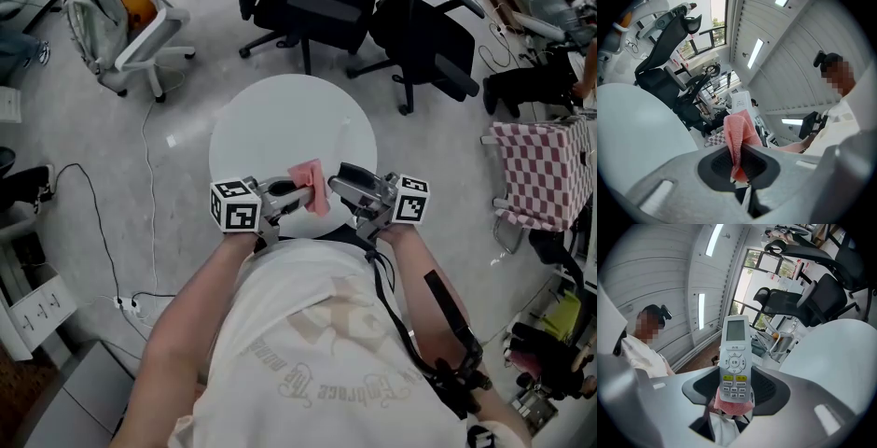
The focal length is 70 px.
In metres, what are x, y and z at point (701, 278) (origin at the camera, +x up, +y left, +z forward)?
(1.706, 1.074, 1.495)

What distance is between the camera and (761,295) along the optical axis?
2.572 ft

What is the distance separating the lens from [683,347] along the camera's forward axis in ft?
7.050

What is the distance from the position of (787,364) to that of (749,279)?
3.383 m

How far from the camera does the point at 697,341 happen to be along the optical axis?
2.745 m

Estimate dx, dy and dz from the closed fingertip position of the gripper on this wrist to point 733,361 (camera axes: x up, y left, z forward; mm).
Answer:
(12, -2, -12)

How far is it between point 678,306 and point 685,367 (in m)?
2.113

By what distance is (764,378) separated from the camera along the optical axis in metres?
0.061

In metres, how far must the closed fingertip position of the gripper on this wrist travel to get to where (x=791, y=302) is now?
0.921

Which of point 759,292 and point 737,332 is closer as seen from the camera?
point 737,332

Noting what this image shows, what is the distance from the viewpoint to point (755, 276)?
223.5 cm

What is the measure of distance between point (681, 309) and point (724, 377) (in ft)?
7.382

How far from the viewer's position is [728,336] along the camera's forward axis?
0.106 m

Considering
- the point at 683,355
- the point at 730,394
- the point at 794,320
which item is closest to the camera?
the point at 730,394

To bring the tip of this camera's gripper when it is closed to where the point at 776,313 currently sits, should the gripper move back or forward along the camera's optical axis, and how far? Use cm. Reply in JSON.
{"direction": "forward", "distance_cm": 55.1}

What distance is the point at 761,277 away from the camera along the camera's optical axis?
2.139 metres

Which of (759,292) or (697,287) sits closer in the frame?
(759,292)

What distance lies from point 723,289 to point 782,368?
3.368 meters

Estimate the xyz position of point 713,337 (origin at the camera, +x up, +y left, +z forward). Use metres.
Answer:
(-0.152, 1.196, 3.297)

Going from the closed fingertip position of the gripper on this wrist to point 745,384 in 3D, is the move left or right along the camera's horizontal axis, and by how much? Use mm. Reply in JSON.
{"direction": "right", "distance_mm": 19}

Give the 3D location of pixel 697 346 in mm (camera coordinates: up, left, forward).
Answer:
(-477, 1622, 2434)

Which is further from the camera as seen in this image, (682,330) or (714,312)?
(714,312)

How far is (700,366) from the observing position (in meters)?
2.185

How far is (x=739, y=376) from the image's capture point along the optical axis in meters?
0.089

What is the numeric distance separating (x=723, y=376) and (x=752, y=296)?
3.309 meters

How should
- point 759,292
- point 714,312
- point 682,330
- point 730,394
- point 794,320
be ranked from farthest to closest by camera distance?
point 714,312, point 682,330, point 794,320, point 759,292, point 730,394

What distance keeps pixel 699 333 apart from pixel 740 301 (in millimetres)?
2467
